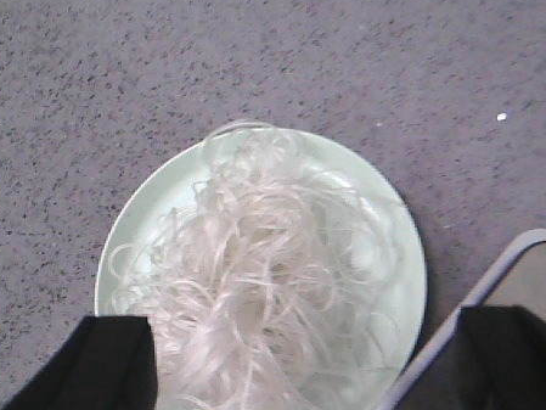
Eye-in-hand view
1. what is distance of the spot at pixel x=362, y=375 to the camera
12.0 inches
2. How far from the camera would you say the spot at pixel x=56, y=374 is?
4.0 inches
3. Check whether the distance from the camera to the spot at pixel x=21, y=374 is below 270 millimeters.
nope
